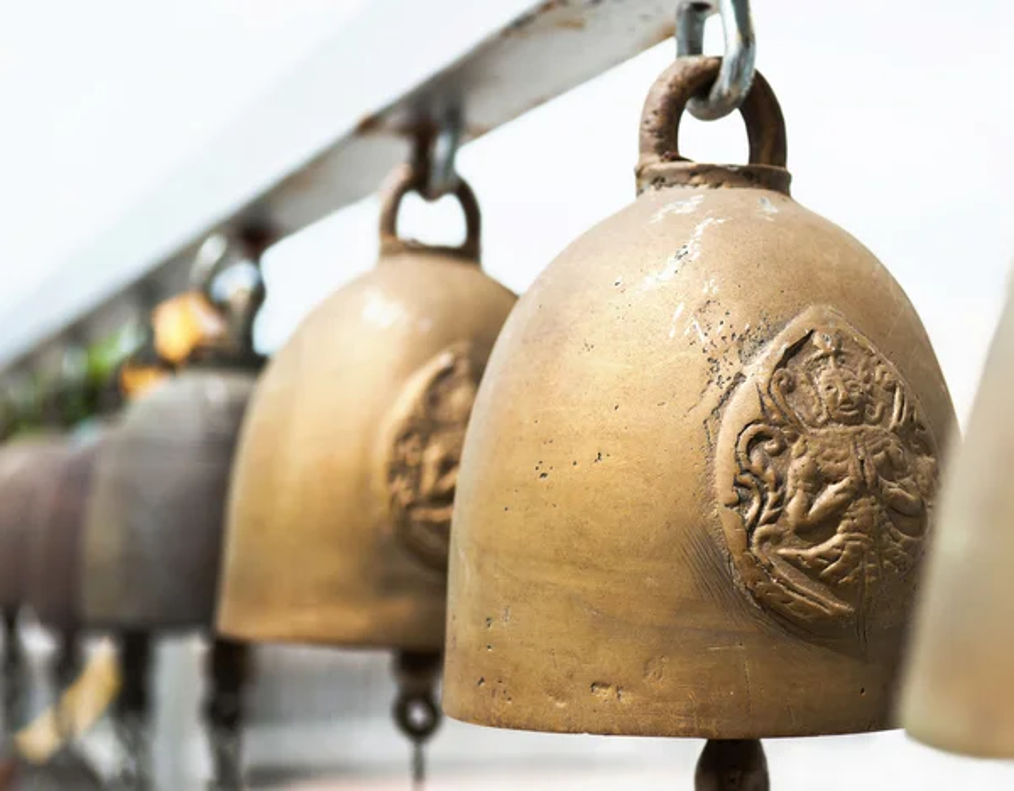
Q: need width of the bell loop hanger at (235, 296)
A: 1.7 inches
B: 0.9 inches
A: A
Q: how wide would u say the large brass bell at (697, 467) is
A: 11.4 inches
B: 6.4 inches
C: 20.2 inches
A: B
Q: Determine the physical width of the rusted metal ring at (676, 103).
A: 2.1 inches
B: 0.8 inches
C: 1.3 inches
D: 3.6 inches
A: A
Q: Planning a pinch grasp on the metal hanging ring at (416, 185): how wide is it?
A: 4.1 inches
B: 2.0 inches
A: B
